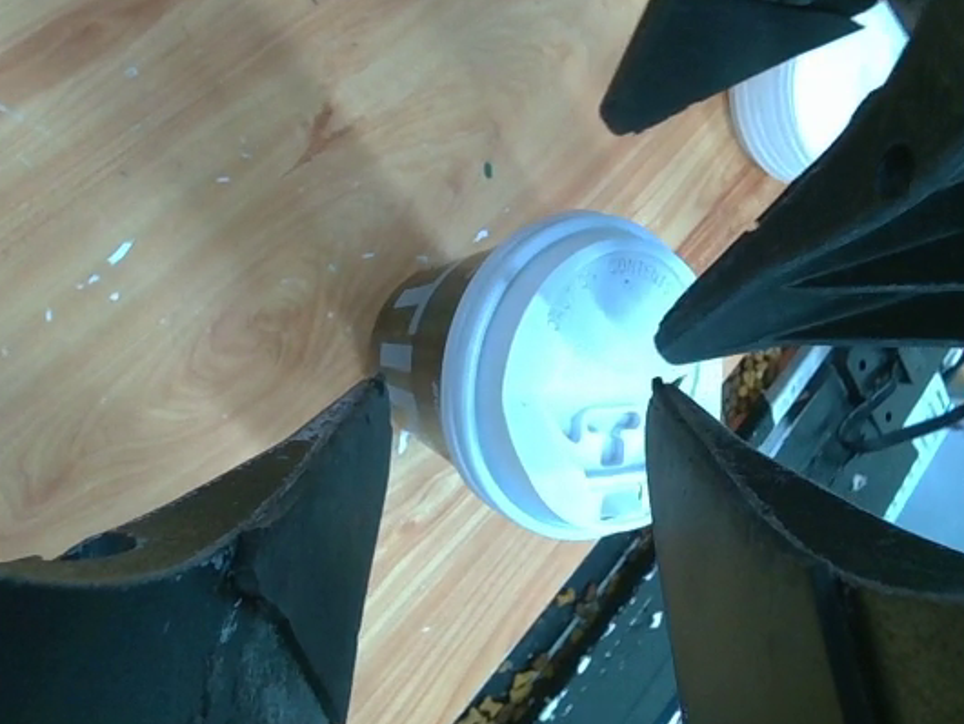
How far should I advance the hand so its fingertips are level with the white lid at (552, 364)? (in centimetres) About 2.9 centimetres
